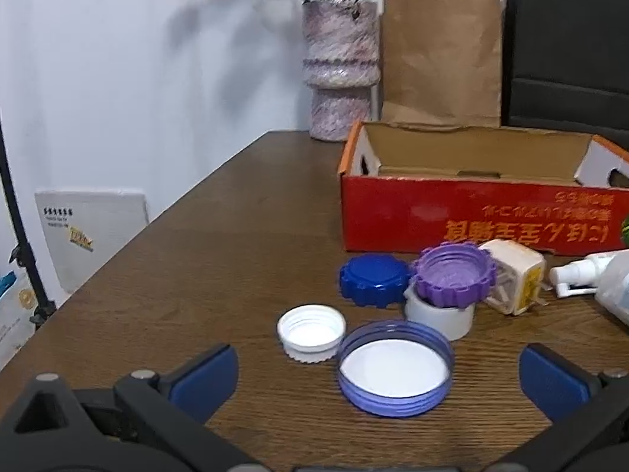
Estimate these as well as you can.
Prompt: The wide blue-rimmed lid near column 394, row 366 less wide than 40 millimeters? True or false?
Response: false

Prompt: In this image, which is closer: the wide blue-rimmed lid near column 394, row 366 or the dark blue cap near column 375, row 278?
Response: the wide blue-rimmed lid

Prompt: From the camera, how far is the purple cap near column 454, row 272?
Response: 285 millimeters

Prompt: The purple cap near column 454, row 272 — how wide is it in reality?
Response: 52 millimeters

